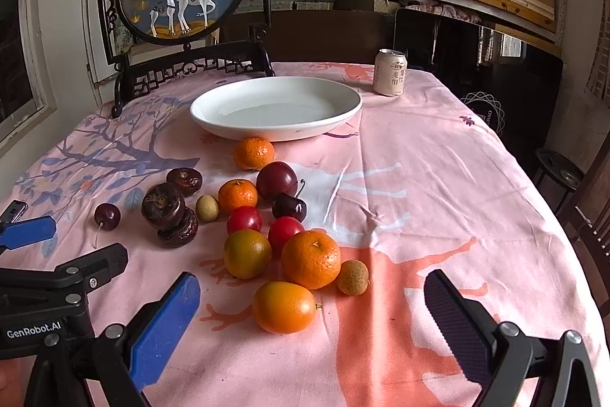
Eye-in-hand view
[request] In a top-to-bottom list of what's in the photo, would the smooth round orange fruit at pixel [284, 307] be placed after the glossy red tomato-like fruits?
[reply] yes
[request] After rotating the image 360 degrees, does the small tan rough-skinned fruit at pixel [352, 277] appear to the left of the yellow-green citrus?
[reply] no
